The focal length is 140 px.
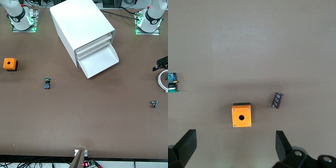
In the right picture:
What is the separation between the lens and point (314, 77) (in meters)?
0.56

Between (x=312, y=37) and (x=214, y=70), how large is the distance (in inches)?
15.87

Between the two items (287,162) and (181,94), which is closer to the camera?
(287,162)

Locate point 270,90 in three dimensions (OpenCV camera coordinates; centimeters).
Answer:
(7.5, 2.8, 56.3)

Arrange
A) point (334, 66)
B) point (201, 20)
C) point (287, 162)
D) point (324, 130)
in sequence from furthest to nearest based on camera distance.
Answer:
point (324, 130)
point (334, 66)
point (201, 20)
point (287, 162)

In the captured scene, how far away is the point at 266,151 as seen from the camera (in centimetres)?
61.8

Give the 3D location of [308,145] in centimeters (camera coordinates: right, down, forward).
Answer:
(25.3, 27.6, 61.8)

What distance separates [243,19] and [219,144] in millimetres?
537

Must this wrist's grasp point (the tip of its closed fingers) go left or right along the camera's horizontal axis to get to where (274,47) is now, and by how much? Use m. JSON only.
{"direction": "right", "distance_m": 0.104}

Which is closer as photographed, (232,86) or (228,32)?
(228,32)

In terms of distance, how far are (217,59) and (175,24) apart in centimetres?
20.6

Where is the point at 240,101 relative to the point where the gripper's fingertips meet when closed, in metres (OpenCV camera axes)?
(-0.029, 0.011, 0.405)

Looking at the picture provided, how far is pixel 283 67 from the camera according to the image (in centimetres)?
54.7

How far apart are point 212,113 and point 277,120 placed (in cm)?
28.6

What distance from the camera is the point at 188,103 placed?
564mm

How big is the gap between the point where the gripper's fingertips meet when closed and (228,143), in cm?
49.7

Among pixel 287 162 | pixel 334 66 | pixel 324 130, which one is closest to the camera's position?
pixel 287 162

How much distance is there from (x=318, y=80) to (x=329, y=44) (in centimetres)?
14.2

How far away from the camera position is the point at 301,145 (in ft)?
2.03

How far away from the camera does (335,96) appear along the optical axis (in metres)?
0.58

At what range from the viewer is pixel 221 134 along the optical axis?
1.956 feet

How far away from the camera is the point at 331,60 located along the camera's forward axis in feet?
1.79

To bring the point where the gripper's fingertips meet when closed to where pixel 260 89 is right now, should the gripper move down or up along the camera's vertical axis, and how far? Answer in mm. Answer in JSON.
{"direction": "up", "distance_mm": 40}

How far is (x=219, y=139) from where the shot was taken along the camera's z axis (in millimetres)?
600

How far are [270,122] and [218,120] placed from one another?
8.81 inches

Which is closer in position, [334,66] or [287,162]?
[287,162]

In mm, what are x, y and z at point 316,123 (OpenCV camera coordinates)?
(279, 170, 598)
